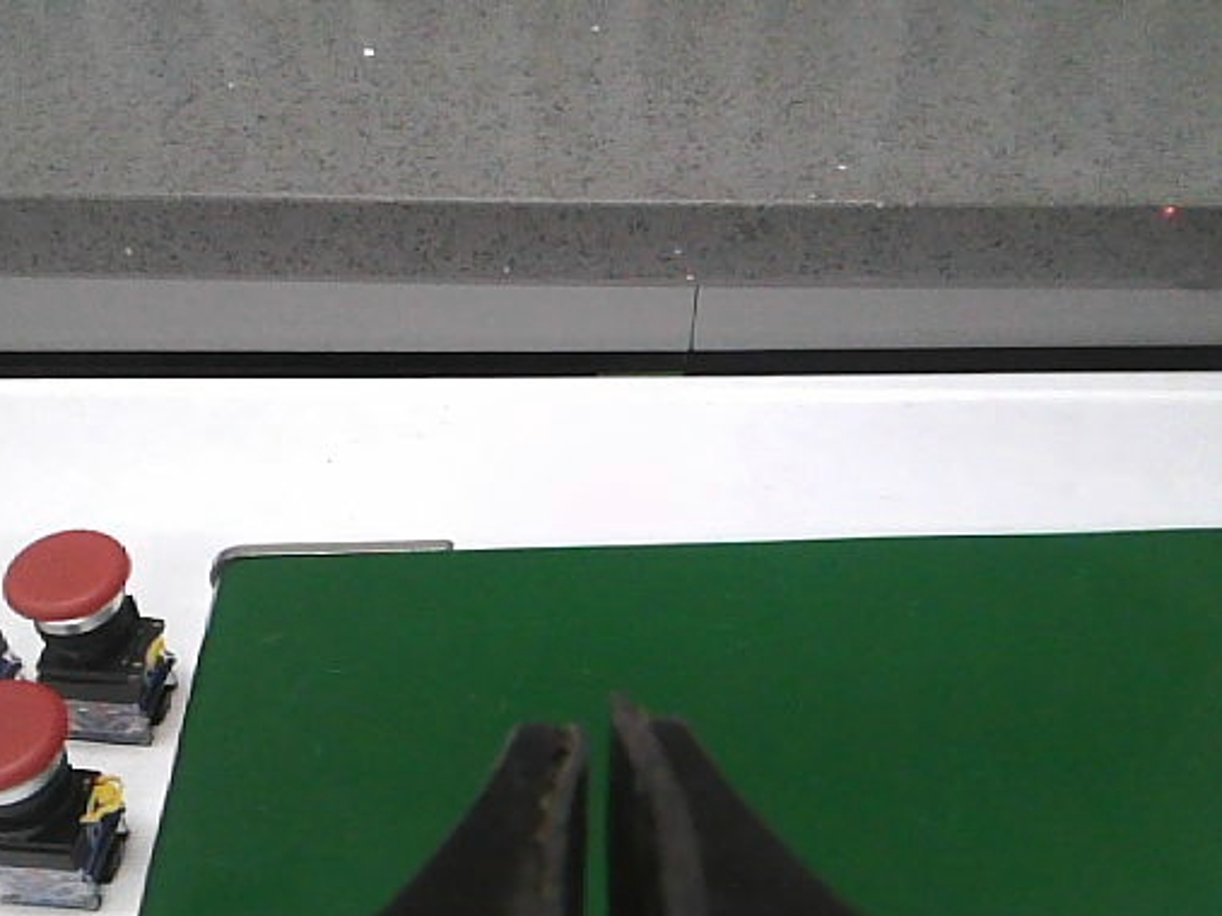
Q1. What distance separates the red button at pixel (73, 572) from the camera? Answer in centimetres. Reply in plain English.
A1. Measured from the camera, the red button at pixel (73, 572) is 37.8 cm away.

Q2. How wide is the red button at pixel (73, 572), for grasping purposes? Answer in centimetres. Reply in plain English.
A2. The real width of the red button at pixel (73, 572) is roughly 3.8 cm.

